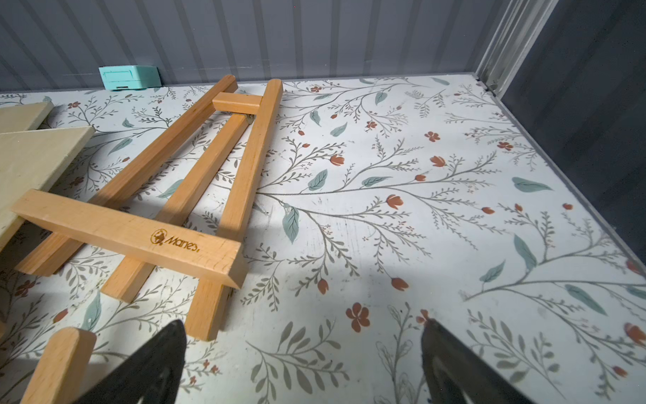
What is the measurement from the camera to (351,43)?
1.219 ft

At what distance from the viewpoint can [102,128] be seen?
294 millimetres

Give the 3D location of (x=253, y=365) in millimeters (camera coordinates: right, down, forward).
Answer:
(-45, 97, 150)

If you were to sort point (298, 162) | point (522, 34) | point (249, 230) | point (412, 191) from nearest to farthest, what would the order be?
point (249, 230) → point (412, 191) → point (298, 162) → point (522, 34)

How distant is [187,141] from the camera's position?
0.28m

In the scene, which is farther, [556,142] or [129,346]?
[556,142]

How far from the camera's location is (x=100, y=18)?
31.9cm

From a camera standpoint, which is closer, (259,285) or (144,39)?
(259,285)

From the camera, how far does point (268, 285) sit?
0.18 meters

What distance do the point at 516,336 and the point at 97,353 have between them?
278mm

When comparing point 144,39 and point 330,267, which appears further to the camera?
point 144,39

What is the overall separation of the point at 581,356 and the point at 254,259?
0.729 feet

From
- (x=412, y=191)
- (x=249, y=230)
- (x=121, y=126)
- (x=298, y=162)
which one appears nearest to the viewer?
(x=249, y=230)

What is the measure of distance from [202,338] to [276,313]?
0.05 metres

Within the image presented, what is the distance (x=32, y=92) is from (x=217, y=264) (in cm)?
50.3

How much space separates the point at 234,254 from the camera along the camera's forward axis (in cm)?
14.2

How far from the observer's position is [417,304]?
17.4 cm

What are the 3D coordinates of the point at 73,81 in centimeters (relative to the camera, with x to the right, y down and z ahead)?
(-43.5, -19.6, 37.9)

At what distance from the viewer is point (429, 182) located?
244 mm

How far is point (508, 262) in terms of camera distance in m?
0.20

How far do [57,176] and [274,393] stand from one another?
0.854ft

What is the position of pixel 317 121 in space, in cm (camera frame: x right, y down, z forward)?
(-0.9, -9.6, 30.3)

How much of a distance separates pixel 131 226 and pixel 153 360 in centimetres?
12.2
